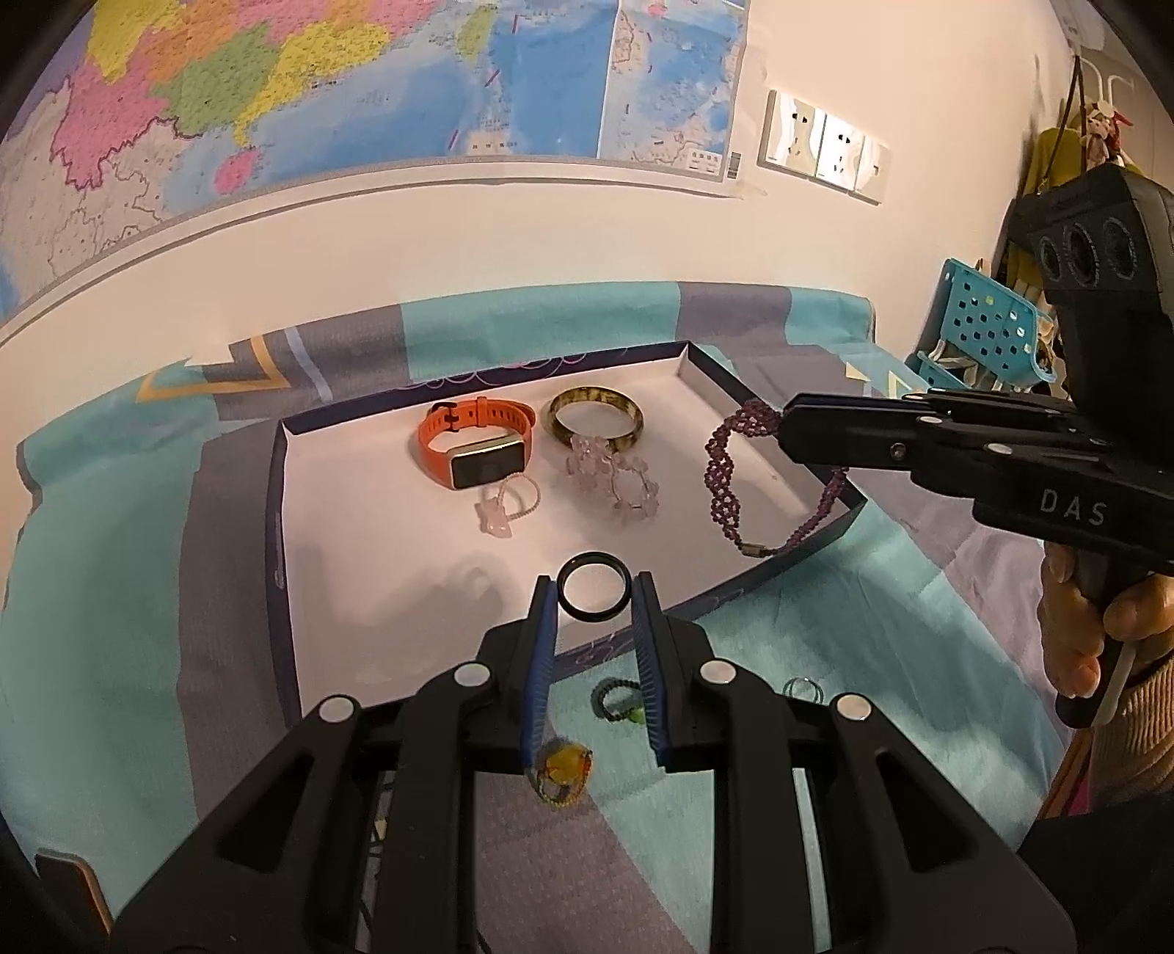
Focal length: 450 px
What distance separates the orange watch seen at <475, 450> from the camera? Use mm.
225 millimeters

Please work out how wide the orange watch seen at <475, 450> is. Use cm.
6 centimeters

